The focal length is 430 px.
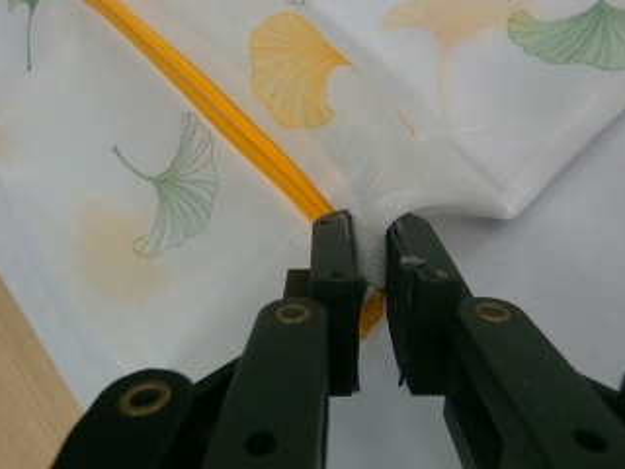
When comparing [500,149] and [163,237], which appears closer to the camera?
[500,149]

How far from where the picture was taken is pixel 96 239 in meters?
0.186

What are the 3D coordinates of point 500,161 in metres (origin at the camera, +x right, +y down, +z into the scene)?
(0.062, -0.024, 0.134)

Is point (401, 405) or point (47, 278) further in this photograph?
point (47, 278)

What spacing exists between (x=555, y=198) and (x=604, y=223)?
0.053 feet

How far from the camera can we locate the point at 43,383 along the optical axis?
18.4cm

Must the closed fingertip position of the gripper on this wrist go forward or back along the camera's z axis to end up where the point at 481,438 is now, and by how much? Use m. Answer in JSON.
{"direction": "back", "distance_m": 0.049}

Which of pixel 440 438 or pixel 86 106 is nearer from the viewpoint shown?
pixel 440 438

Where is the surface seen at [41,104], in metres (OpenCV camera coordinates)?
(-0.131, -0.063, 0.216)

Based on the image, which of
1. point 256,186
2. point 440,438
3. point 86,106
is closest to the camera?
point 440,438

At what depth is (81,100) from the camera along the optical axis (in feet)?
0.685

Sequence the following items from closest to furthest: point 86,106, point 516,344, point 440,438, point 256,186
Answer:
1. point 516,344
2. point 440,438
3. point 256,186
4. point 86,106

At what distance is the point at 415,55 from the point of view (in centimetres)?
16.2

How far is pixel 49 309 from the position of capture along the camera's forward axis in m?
0.182

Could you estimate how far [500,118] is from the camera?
0.477 ft

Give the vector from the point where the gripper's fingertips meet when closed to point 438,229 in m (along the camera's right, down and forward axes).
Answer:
(0.023, -0.008, 0.022)

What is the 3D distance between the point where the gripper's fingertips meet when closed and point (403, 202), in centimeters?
1.9

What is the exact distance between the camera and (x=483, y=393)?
2.32 inches

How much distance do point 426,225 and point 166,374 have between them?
6.4 centimetres

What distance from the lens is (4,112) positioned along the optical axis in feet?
0.724

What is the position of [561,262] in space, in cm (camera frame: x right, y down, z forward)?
(7.8, 0.9, 12.8)

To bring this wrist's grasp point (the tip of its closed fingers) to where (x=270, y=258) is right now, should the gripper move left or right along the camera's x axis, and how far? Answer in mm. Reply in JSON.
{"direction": "left", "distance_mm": 32}

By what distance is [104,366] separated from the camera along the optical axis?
172mm

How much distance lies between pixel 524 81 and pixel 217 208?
0.405 feet

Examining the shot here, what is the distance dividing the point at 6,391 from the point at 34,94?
14.0 cm

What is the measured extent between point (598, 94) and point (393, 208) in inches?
3.44

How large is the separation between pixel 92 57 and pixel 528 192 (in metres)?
0.205
